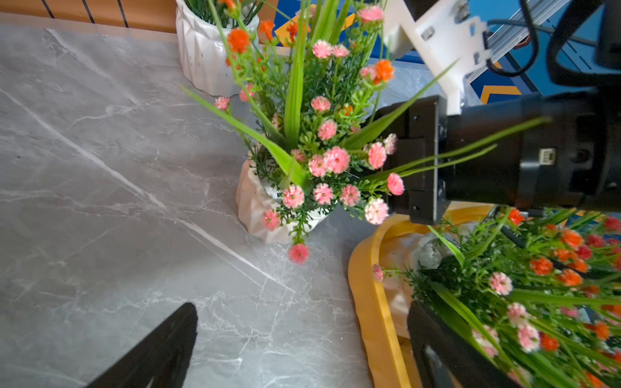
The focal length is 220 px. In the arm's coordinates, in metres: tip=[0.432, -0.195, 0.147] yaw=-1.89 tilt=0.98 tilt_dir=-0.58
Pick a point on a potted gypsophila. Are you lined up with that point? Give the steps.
Potted gypsophila: pixel (309, 91)
Where the gripper would land if it went straight down: (254, 310)
Offset right in the picture ≈ -0.007 m (measured parallel to the ground, though from here the point appears right of the landing spot)
Offset up in the picture ≈ 0.096 m
Picture right, in the arm's axes = (cos(yaw), sin(yaw)) = (cos(-1.89), sin(-1.89)) = (-0.314, -0.949)
Picture up, in the arm's axes = (-sin(yaw), cos(yaw)) = (0.949, -0.314)
Move = offset right × picture right + offset up × picture up = -0.007 × (-0.314, -0.949) + 0.096 × (0.949, -0.314) = (0.093, -0.024) m
New position = tip + move = (0.432, -0.195) + (0.093, -0.024) = (0.525, -0.219) m
Length of the move = √(0.093² + (-0.024)²) = 0.096 m
Lined up (within 0.02 m)? 0.096 ≥ 0.02, so no
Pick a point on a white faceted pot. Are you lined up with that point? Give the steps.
White faceted pot: pixel (201, 45)
Where the gripper would land if it went straight down: (254, 310)
Offset right in the picture ≈ -0.088 m
Offset up in the picture ≈ 0.229 m
Picture right, in the arm's axes = (cos(yaw), sin(yaw)) = (cos(-1.89), sin(-1.89)) = (-0.314, -0.949)
Picture up, in the arm's axes = (-sin(yaw), cos(yaw)) = (0.949, -0.314)
Move = offset right × picture right + offset up × picture up = -0.088 × (-0.314, -0.949) + 0.229 × (0.949, -0.314) = (0.245, 0.012) m
New position = tip + move = (0.432, -0.195) + (0.245, 0.012) = (0.677, -0.183) m
Length of the move = √(0.245² + 0.012²) = 0.245 m
Lined up (within 0.02 m)? 0.245 ≥ 0.02, so no
